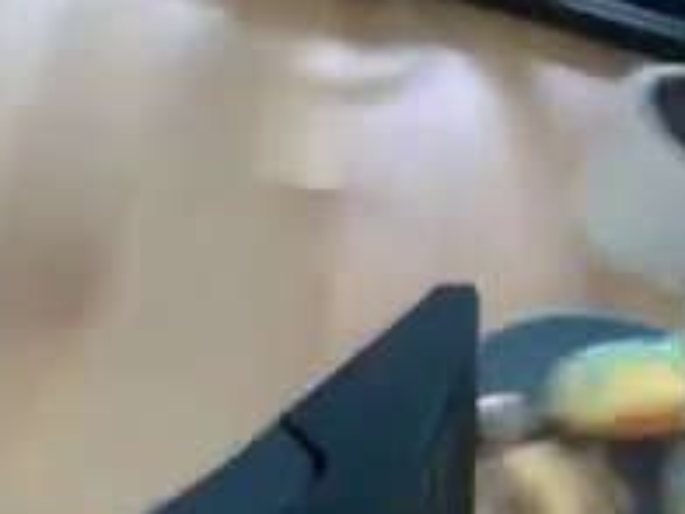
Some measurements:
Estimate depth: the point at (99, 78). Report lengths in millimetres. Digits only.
531
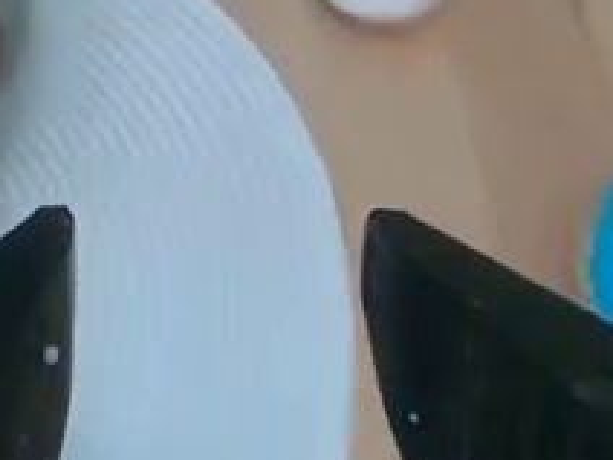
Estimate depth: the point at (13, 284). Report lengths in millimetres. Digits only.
83
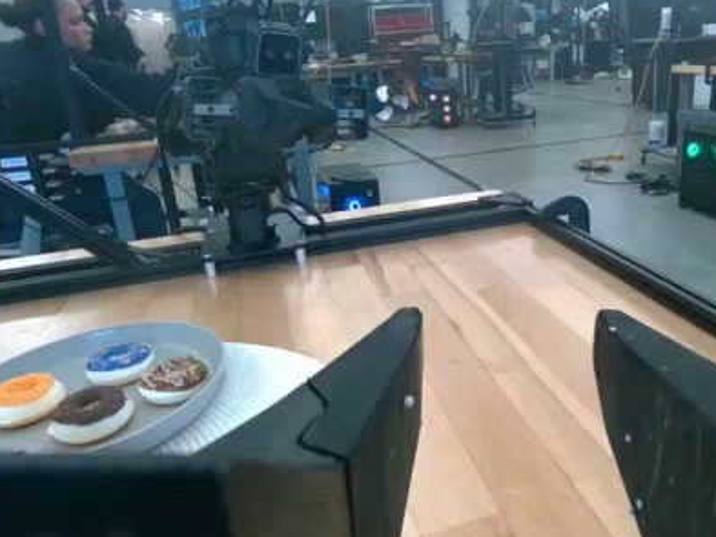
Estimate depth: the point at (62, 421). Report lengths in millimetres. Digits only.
436
